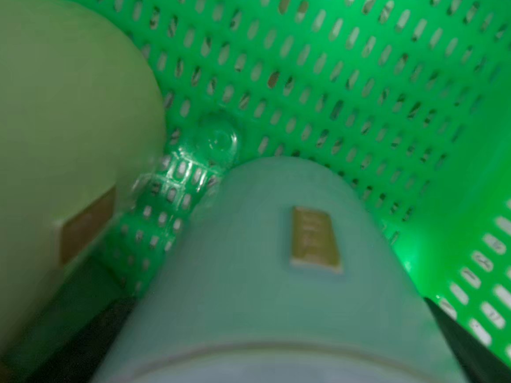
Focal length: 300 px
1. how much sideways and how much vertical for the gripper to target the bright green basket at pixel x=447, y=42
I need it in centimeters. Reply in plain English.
6.3 centimetres to the right and 7.2 centimetres up to line up with the bright green basket.
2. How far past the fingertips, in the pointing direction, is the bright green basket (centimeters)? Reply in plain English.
I'd say 5.0 centimetres.
